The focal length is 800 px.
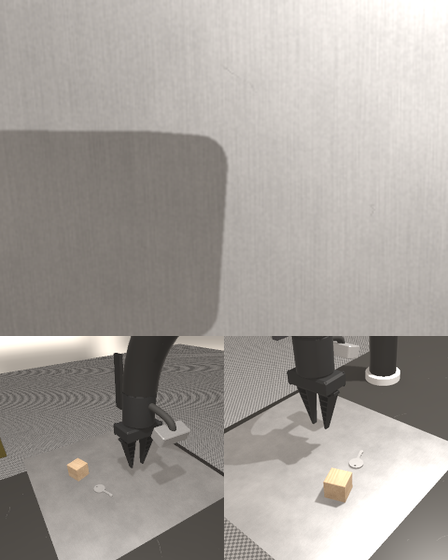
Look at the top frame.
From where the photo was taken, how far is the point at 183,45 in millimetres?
148

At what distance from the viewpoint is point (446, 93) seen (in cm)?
14.5

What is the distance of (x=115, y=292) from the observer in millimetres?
160

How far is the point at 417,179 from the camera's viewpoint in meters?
0.149

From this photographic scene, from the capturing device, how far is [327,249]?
15.4cm
